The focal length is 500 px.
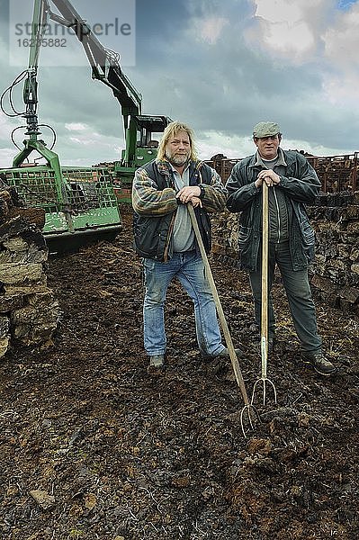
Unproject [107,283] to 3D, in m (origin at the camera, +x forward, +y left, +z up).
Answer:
(6.41, 0.92, -0.17)

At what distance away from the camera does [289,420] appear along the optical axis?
125 inches

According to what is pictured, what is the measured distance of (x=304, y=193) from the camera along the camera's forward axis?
3771 millimetres

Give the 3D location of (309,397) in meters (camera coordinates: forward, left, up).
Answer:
(3.67, -0.95, -0.93)

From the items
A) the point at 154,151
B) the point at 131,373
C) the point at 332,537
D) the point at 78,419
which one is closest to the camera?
the point at 332,537

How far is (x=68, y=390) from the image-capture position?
382 cm

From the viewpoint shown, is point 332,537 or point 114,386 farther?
point 114,386

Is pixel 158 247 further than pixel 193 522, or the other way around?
pixel 158 247

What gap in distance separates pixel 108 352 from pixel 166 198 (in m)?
1.63

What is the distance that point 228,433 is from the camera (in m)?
3.16

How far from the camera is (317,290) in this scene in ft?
21.0

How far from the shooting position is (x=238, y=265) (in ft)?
25.1

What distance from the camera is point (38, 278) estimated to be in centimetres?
448

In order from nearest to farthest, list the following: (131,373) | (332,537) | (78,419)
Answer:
1. (332,537)
2. (78,419)
3. (131,373)

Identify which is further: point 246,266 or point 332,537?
point 246,266

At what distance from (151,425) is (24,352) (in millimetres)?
1572

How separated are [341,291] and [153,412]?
11.0ft

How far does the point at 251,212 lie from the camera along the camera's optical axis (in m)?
4.00

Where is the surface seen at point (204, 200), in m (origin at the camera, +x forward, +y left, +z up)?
(3.73, -0.19, 0.52)

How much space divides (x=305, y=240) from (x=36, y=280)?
7.71 feet

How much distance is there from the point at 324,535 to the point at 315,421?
3.20 ft

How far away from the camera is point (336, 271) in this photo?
6.09 meters

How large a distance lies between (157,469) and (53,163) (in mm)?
5115
